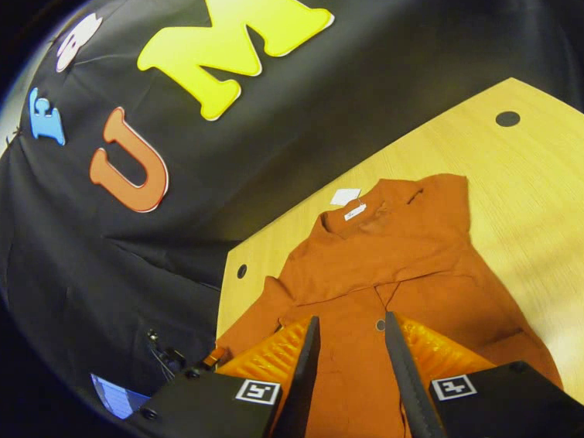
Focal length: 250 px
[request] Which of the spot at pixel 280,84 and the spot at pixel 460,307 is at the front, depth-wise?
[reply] spot at pixel 460,307
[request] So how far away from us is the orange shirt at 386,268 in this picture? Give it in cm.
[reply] 38.3
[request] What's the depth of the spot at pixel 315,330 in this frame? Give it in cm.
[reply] 13.1
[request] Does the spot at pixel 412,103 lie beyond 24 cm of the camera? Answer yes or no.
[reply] Yes
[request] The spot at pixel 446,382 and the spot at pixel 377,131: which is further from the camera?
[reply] spot at pixel 377,131
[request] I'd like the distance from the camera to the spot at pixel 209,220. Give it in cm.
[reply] 72.8
